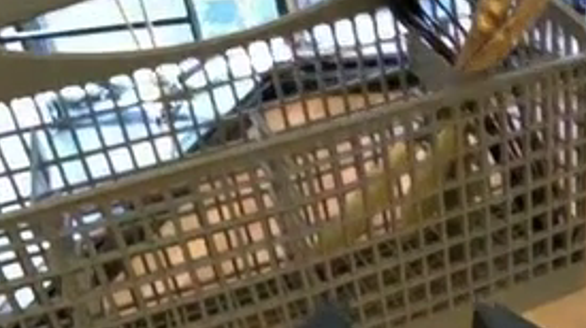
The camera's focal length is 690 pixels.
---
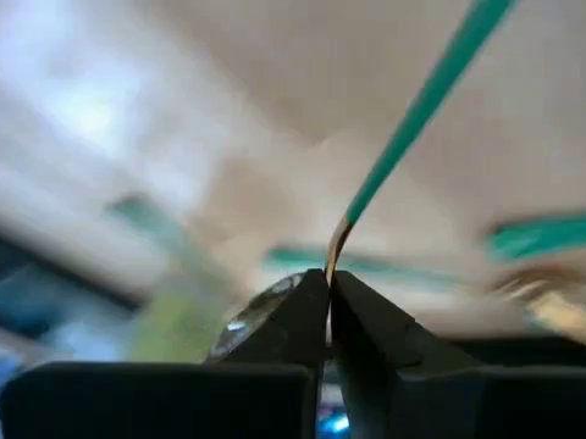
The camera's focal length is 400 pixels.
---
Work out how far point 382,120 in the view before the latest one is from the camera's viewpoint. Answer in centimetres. 28.9cm
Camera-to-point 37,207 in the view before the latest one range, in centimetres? 26.5cm
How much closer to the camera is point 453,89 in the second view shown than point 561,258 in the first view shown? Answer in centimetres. 24.7cm
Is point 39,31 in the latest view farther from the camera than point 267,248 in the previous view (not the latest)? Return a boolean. false
